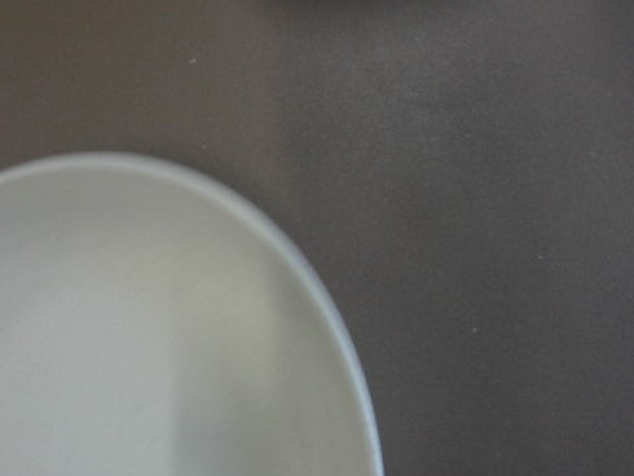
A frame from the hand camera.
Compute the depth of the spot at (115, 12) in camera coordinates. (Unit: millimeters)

It's roughly 248 mm from the lens.

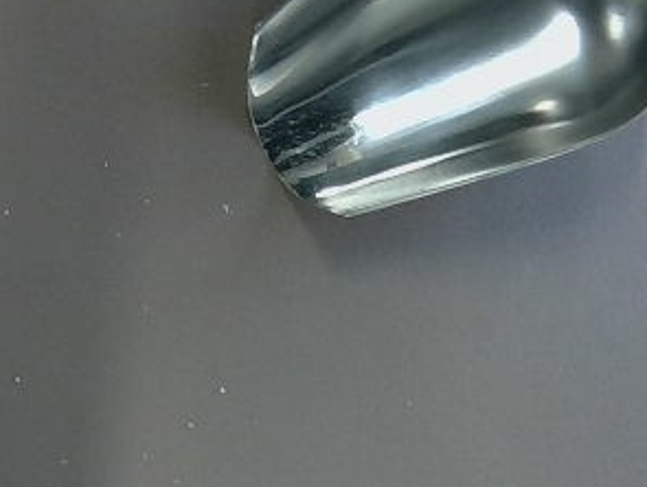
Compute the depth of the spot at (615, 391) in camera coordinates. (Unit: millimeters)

It's roughly 356 mm from the lens.

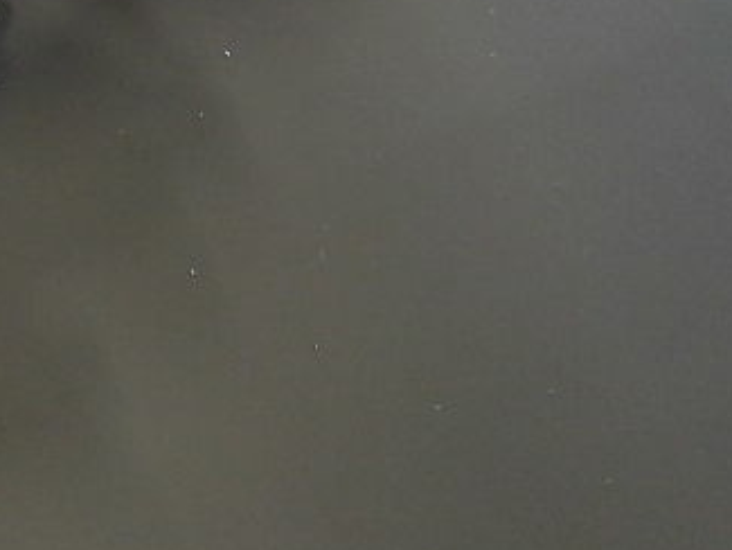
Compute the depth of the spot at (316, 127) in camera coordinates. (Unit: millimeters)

It's roughly 497 mm from the lens.

